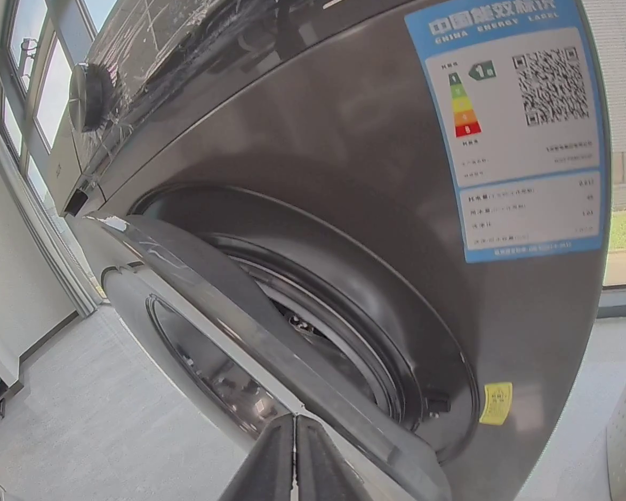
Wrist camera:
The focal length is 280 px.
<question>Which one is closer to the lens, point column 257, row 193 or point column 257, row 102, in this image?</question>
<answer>Point column 257, row 102</answer>
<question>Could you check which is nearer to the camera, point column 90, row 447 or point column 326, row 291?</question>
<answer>Point column 326, row 291</answer>
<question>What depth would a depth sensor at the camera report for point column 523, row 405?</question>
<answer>About 14.9 centimeters</answer>
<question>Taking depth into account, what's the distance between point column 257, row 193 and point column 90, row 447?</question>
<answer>About 142.6 centimeters</answer>
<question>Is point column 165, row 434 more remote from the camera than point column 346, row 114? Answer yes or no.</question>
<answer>Yes</answer>
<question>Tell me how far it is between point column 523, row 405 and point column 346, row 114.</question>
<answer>About 21.4 centimeters</answer>
